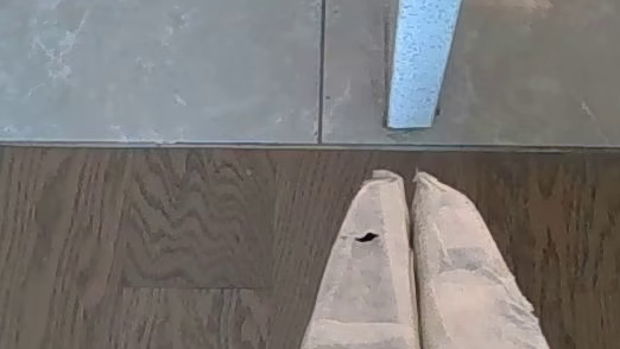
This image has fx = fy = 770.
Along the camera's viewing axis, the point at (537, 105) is 73.1 centimetres out.
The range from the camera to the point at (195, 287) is 68.2 centimetres.
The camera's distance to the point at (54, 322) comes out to 67.5 centimetres.
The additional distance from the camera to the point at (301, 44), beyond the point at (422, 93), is 11.2 centimetres.
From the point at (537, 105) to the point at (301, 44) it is 23.4 centimetres.
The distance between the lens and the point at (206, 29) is 77.4 centimetres.
